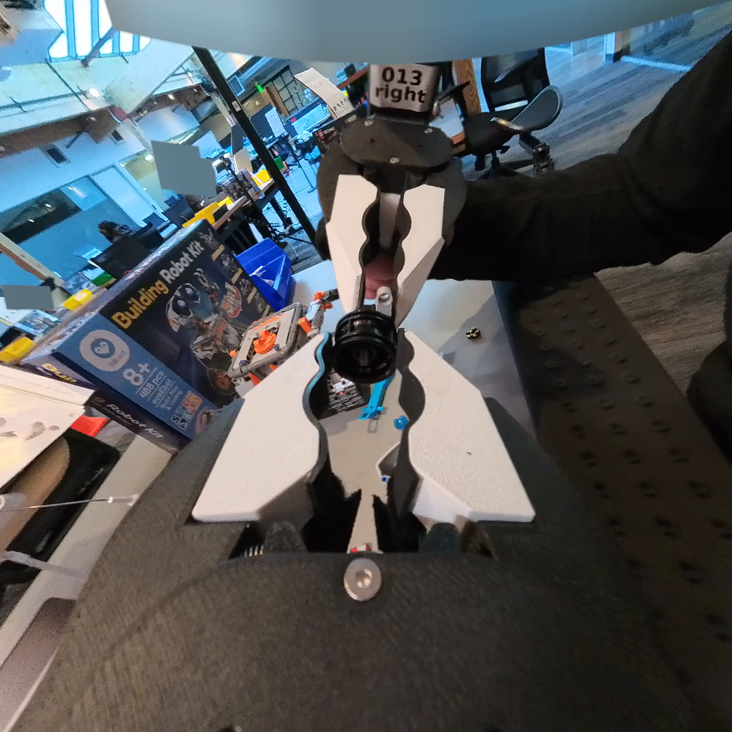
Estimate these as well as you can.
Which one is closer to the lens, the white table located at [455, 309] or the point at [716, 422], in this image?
point at [716, 422]
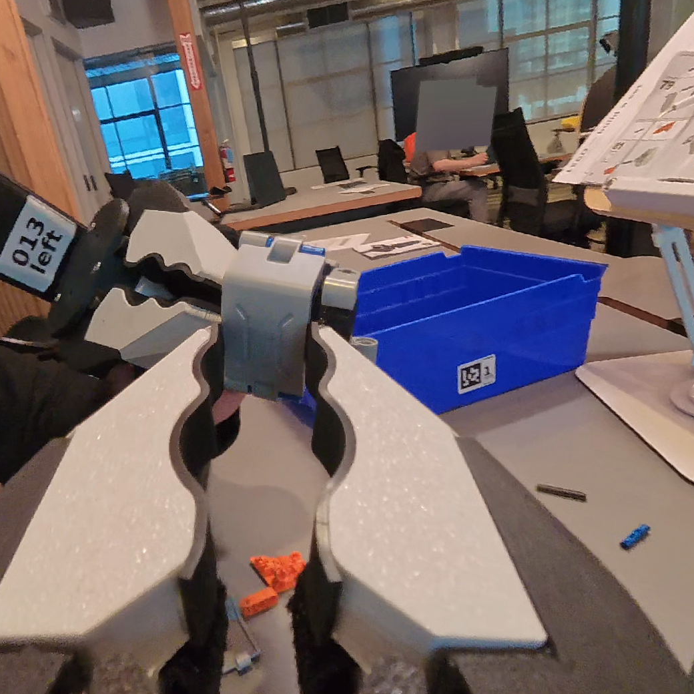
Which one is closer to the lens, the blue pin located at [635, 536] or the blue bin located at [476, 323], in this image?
blue pin
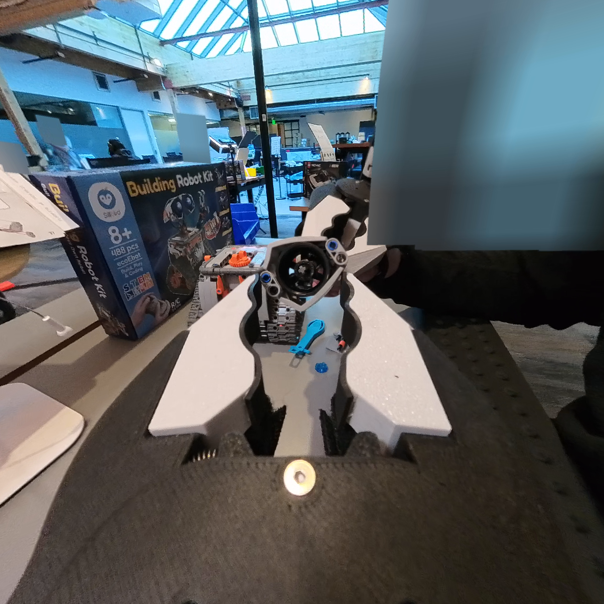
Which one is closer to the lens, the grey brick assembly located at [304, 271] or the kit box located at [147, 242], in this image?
grey brick assembly
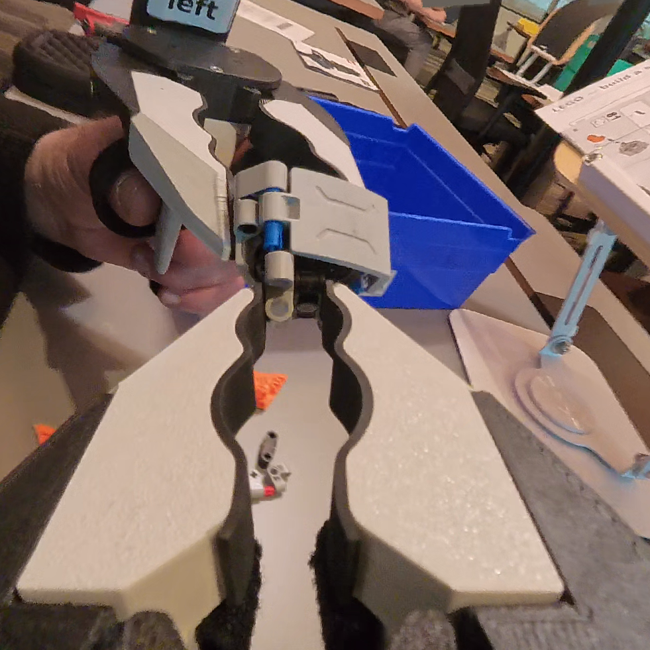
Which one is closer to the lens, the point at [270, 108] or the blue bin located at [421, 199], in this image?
point at [270, 108]
